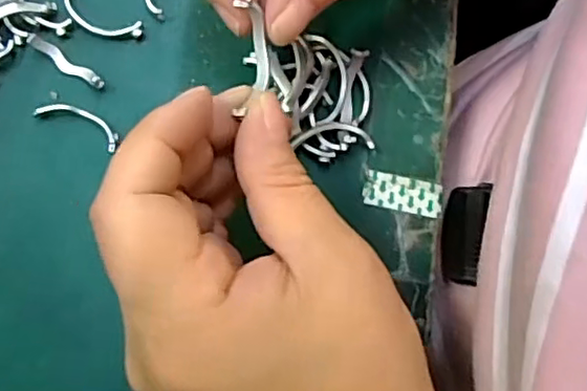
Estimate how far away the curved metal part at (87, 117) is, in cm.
23.6
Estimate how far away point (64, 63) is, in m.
0.238
